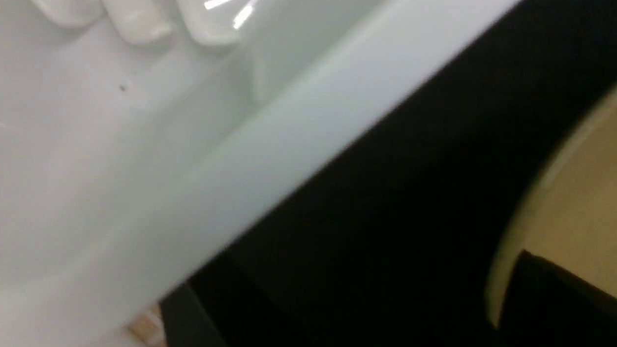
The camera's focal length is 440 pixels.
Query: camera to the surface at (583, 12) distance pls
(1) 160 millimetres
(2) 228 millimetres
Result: 1
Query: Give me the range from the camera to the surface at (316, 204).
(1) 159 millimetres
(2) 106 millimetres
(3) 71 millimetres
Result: 1
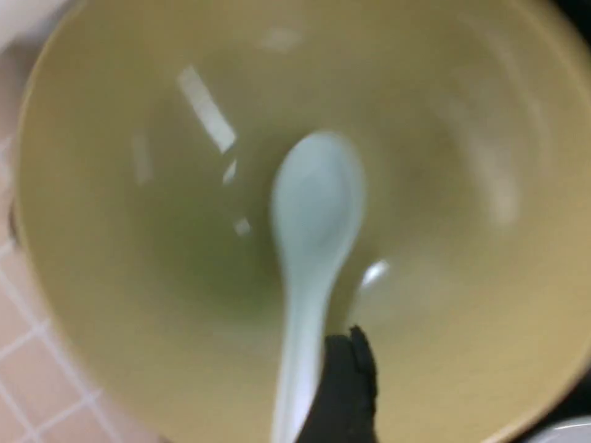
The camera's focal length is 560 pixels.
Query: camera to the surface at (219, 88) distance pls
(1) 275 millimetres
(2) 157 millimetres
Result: 1
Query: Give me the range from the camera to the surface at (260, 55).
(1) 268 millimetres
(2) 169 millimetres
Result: 1
